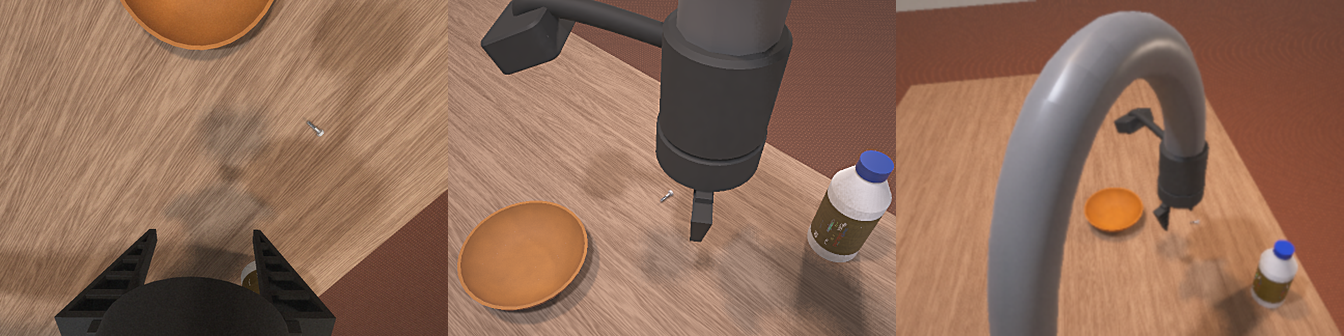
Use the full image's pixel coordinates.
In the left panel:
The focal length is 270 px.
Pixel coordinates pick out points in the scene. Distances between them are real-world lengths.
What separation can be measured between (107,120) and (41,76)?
6.5 cm

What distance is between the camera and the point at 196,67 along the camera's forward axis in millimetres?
243

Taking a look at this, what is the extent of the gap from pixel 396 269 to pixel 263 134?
1511 mm

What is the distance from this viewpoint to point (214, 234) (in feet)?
1.05

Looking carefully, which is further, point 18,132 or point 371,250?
point 371,250

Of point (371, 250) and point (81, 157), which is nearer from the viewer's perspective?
point (81, 157)

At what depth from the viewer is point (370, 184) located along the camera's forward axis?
297 mm

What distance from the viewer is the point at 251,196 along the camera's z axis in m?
0.30

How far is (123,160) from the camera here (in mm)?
278

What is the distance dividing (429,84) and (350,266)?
227 mm

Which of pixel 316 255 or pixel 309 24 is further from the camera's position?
pixel 316 255

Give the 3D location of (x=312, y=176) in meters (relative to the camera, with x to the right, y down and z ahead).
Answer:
(0.096, 0.009, 0.291)

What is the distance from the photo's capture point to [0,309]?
0.36 m

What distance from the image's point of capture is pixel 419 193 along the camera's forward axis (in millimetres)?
303

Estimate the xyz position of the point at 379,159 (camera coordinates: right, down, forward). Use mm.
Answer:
(165, -9, 284)

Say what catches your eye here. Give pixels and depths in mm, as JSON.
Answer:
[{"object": "bolt", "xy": [319, 132], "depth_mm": 265}]

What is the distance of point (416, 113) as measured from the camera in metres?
0.27

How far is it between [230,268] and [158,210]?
0.12 metres
